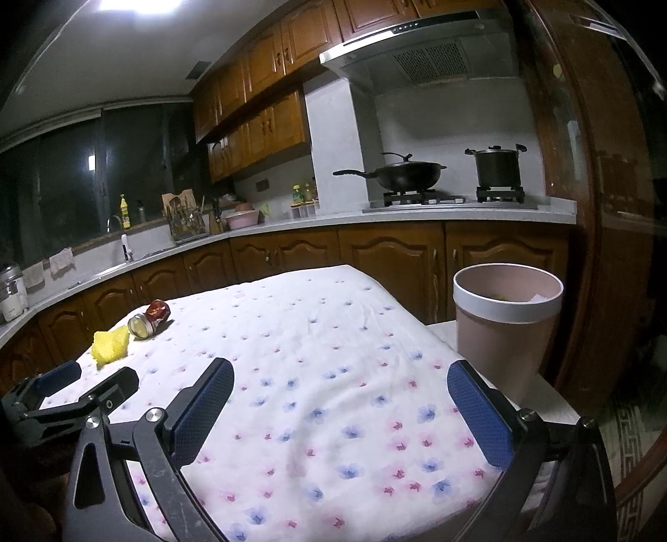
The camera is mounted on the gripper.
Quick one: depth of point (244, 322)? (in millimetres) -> 423
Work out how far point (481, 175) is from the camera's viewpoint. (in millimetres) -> 894
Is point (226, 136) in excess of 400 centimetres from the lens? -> No.
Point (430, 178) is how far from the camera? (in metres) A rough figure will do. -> 1.04
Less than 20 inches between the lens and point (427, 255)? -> No.
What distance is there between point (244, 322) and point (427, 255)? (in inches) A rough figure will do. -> 27
